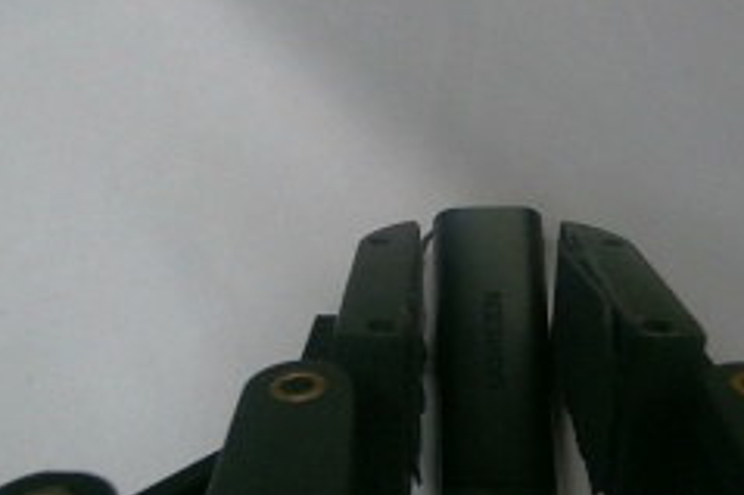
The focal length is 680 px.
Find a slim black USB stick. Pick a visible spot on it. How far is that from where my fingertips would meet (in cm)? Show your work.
Where the fingertips would meet: at (488, 303), depth ~ 11.2 cm
Slim black USB stick: at (493, 362), depth ~ 9.1 cm
Forward = object depth - fingertip depth = 9.1 - 11.2 = -2.1 cm
Right of the fingertips ~ -0.1 cm
Down from the fingertips ~ 0.7 cm
Total distance = sqrt(forward**2 + right**2 + down**2) = sqrt((-2.1)**2 + (-0.1)**2 + 0.7**2) = 2.2 cm
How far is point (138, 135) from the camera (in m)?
0.135
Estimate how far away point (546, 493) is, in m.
0.096
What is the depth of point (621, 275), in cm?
8.2
